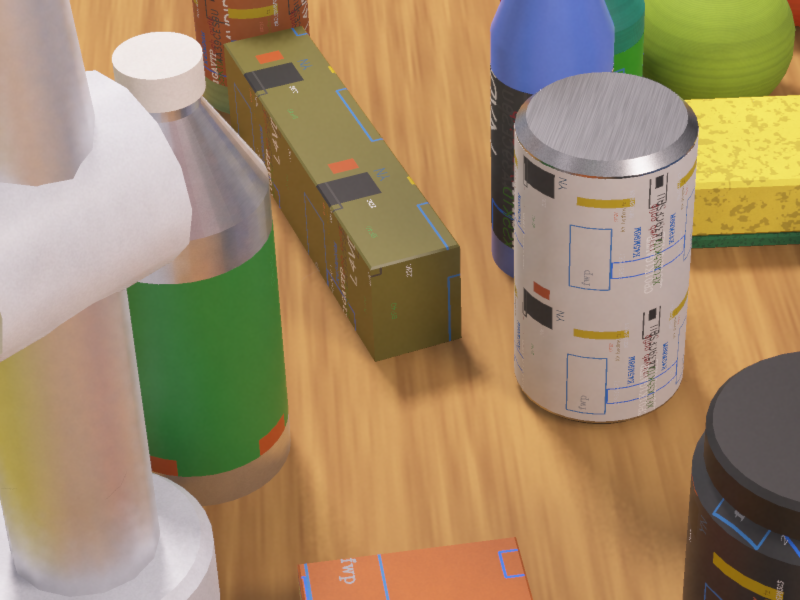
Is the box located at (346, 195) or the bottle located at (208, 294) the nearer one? The bottle.
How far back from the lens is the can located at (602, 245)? 76.9 cm.
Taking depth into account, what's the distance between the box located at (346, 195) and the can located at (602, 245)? 13.9 cm.
